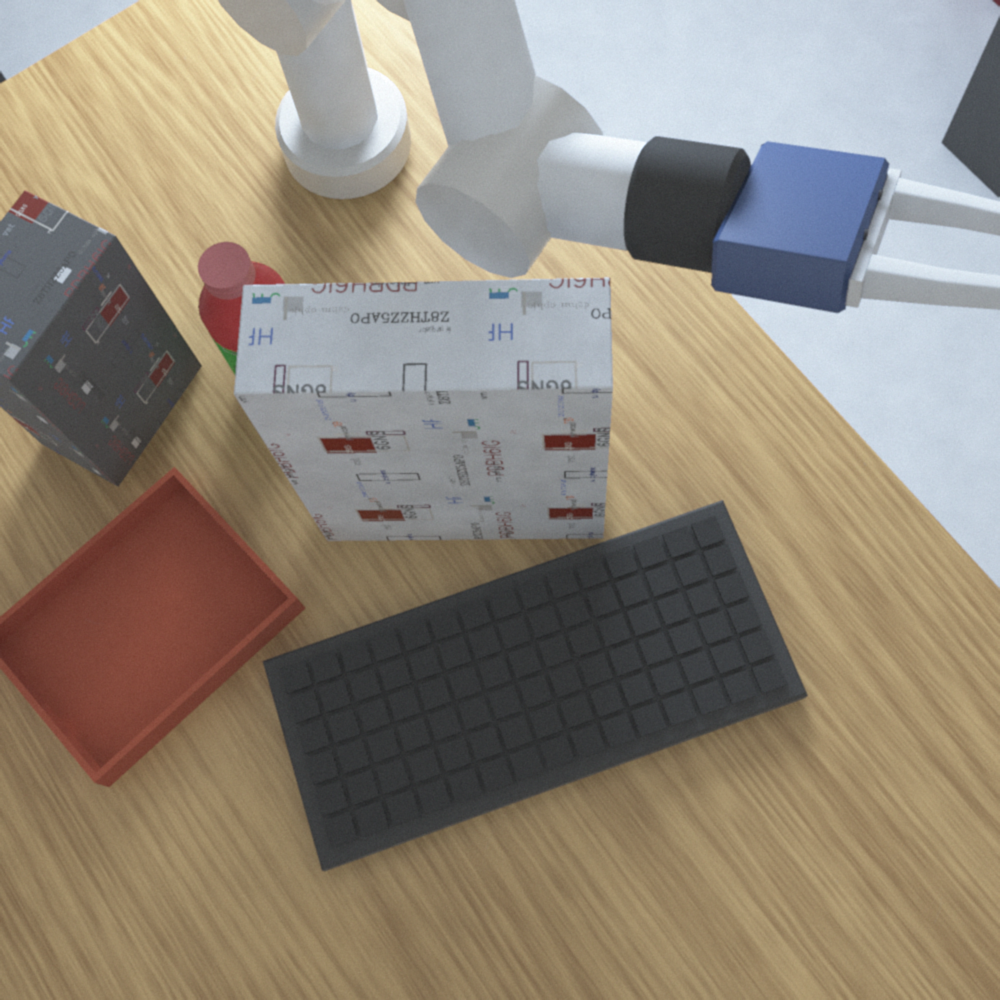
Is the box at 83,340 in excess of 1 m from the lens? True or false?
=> false
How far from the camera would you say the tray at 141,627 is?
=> around 0.780 m
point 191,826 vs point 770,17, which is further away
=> point 770,17
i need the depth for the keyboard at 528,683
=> around 0.739 m
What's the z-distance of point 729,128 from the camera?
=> around 1.980 m
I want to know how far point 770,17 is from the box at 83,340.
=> around 1.662 m
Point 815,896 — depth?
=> around 0.707 m
